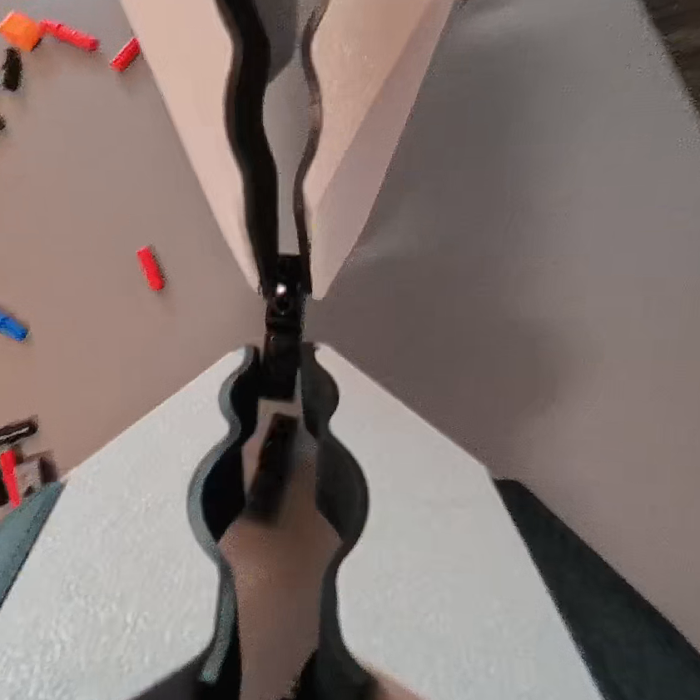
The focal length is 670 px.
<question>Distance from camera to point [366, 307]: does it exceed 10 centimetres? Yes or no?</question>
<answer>yes</answer>
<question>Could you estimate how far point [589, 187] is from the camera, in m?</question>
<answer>0.23 metres</answer>
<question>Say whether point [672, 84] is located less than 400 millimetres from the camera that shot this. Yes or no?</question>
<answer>yes</answer>
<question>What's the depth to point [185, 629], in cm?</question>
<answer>7 centimetres</answer>
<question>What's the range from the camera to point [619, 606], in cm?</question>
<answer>8 centimetres</answer>
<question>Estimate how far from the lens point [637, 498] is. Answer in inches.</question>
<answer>8 inches</answer>
